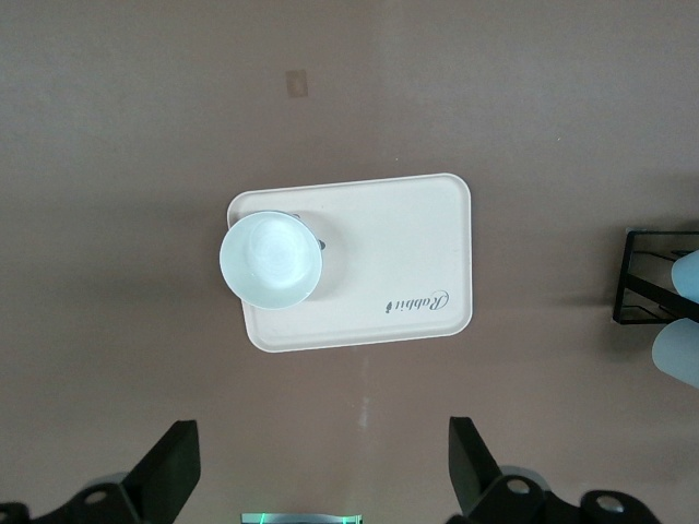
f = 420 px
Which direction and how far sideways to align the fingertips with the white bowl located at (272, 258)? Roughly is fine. 9 cm to the left
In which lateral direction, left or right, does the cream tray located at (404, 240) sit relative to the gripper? right
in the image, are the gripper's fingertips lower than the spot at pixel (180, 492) no
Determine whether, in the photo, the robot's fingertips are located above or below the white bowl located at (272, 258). below
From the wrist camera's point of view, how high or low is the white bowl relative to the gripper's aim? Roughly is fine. 4 cm up
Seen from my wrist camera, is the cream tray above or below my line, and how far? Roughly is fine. 6 cm up
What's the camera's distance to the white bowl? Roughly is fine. about 54 cm
